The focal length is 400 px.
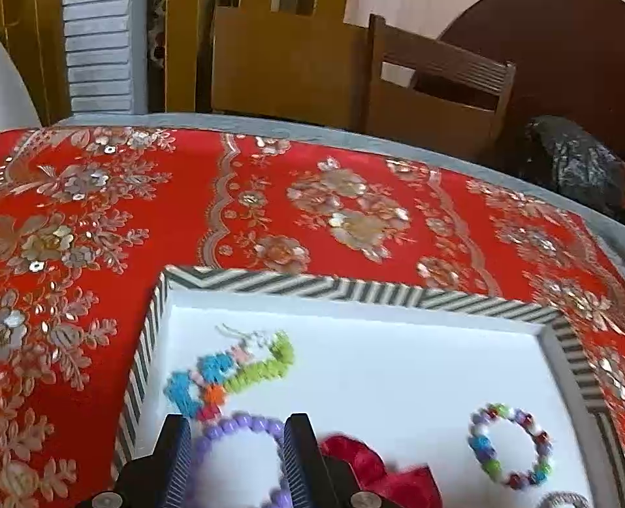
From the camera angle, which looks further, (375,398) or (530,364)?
(530,364)

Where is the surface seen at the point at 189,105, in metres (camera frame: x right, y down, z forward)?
(-0.307, -0.406, 0.988)

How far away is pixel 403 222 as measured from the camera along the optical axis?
413 mm

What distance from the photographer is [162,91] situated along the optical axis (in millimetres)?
1059

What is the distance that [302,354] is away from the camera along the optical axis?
252 millimetres

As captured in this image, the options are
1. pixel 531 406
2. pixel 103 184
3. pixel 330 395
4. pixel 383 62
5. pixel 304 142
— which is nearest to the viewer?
pixel 330 395

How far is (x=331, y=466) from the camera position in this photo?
0.287 ft

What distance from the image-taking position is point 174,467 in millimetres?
83

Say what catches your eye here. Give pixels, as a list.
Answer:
- bead string [232,368]
- purple bracelet [239,479]

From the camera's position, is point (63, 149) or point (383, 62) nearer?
point (63, 149)

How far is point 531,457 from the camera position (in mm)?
227

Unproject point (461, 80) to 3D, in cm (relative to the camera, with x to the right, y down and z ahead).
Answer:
(37.2, -42.8, 86.8)

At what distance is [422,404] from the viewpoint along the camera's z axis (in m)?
0.24

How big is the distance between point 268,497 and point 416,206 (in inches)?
13.91

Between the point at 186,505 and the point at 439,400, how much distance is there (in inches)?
6.79

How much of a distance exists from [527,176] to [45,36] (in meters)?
1.21

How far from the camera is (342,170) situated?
0.47 m

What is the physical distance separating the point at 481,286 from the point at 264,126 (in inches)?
13.31
